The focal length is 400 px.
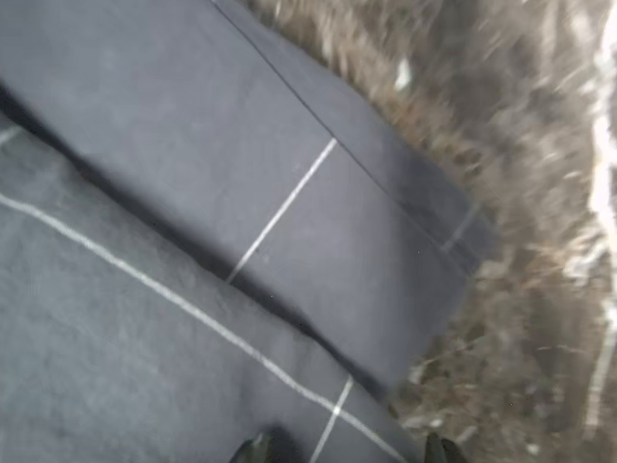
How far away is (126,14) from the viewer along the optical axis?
100 mm

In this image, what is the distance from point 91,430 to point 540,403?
0.471 feet

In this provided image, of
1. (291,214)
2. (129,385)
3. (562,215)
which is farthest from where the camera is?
(562,215)

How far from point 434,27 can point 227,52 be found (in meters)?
0.063

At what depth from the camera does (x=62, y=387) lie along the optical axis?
0.087 meters

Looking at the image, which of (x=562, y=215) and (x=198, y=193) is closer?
(x=198, y=193)

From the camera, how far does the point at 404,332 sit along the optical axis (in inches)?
5.01

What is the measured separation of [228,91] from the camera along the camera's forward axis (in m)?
0.108

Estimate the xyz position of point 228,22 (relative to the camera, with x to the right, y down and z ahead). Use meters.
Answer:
(-0.020, -0.052, 0.108)

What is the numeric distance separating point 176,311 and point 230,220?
0.025m

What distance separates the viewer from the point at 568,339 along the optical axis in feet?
0.468

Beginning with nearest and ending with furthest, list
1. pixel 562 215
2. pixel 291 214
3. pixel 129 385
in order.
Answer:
pixel 129 385
pixel 291 214
pixel 562 215

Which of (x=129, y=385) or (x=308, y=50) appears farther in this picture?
(x=308, y=50)

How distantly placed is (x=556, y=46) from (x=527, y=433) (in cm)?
12.9

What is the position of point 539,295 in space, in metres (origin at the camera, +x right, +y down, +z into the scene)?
(0.083, 0.021, 0.138)

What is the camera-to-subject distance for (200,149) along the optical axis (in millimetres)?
106

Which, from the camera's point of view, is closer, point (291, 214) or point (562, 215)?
point (291, 214)

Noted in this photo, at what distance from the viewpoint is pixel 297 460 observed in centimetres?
9.6

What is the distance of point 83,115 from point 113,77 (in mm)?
11

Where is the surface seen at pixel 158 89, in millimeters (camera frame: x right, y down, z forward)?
(-36, -33, 102)

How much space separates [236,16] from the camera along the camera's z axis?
109 millimetres

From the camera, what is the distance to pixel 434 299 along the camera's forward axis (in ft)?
0.424

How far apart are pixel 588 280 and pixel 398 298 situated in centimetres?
7.8
